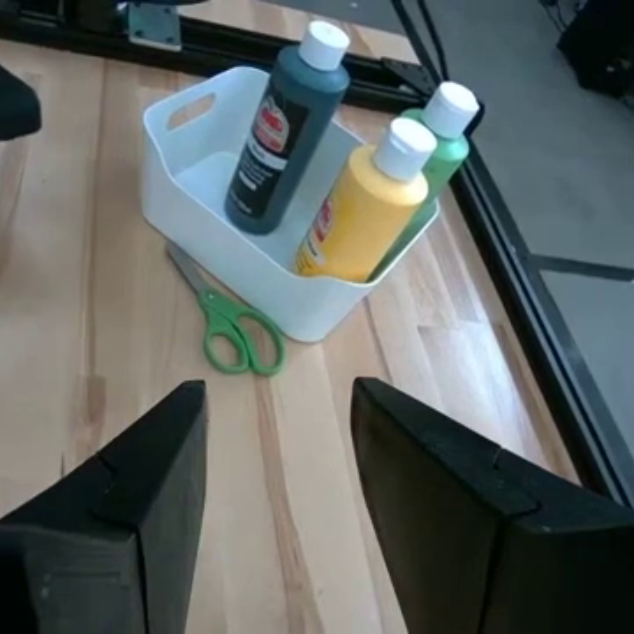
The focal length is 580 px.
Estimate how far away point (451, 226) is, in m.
0.552
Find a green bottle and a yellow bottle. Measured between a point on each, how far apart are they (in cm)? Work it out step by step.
Green bottle: at (448, 113), depth ≈ 34.2 cm
Yellow bottle: at (377, 194), depth ≈ 30.8 cm
Gap in the image plane ≈ 7.6 cm
Depth gap = 34.2 - 30.8 = 3.4 cm
Straight-line distance = √(gap in the image plane² + depth gap²) = √(7.6² + 3.4²) = 8.3 cm
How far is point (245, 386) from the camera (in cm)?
38.2
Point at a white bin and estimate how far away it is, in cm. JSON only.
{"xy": [194, 148], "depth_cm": 46.8}
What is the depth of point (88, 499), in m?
0.064
